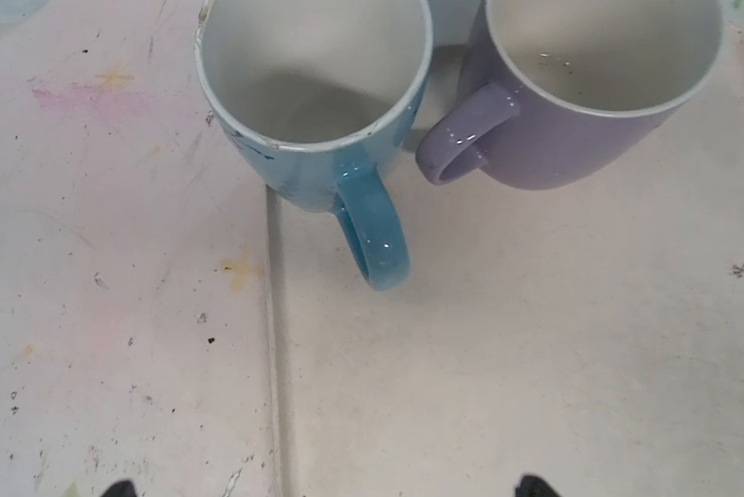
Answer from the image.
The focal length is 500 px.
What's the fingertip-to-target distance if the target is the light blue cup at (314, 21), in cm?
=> 17.1 centimetres
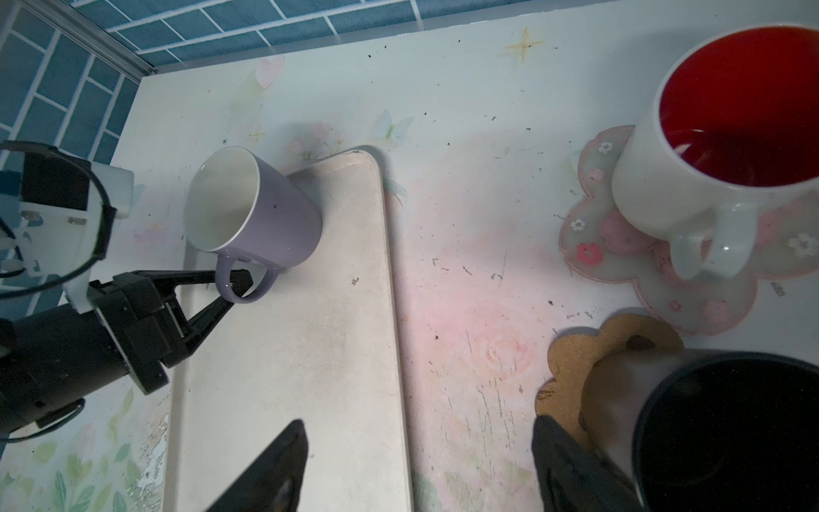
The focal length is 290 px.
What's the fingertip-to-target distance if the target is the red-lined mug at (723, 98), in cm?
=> 25.4 centimetres
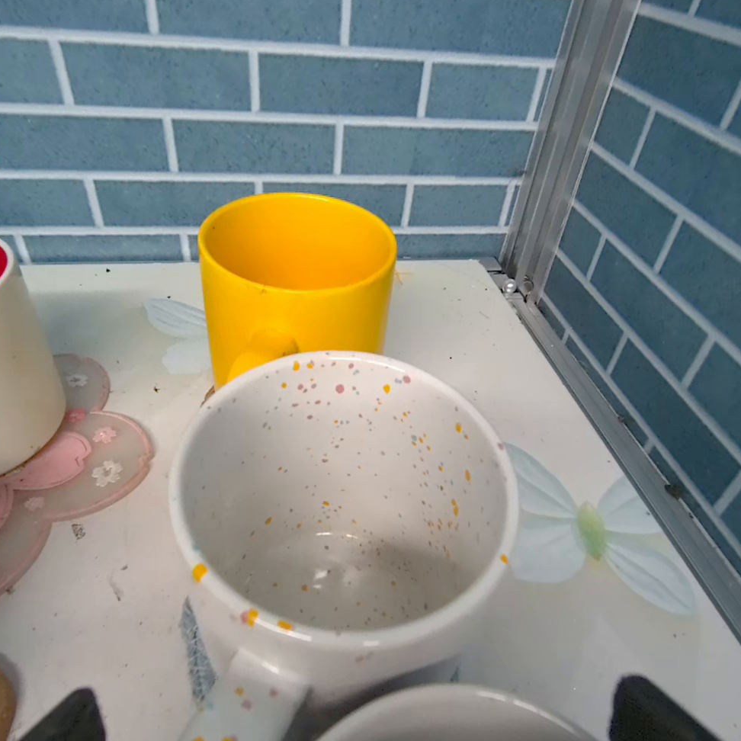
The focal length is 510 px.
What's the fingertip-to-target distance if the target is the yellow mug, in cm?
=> 20.1 centimetres
